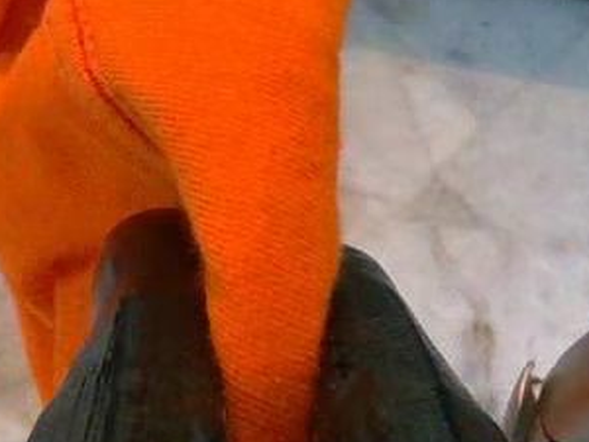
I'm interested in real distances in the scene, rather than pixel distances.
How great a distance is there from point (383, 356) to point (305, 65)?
0.080ft

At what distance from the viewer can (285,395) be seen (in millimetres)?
63

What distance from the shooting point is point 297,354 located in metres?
0.063

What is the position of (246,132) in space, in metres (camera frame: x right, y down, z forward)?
(-0.004, -0.007, 0.063)

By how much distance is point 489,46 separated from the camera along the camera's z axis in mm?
1020

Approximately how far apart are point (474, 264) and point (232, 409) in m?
0.822

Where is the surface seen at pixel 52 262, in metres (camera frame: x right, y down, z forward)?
(-0.039, 0.007, 0.125)

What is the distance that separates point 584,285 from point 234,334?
2.846ft

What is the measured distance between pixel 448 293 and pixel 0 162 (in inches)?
29.72

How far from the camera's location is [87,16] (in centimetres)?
7.3

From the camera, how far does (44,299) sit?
0.136 meters

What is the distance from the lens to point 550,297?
85.9 cm

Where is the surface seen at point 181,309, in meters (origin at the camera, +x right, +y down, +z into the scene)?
(-0.009, 0.007, 0.064)

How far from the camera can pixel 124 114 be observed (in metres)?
0.072

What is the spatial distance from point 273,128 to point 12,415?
0.706 meters

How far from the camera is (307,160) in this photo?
0.065 metres

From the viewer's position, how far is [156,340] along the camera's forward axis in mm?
61

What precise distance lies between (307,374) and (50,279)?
78 mm
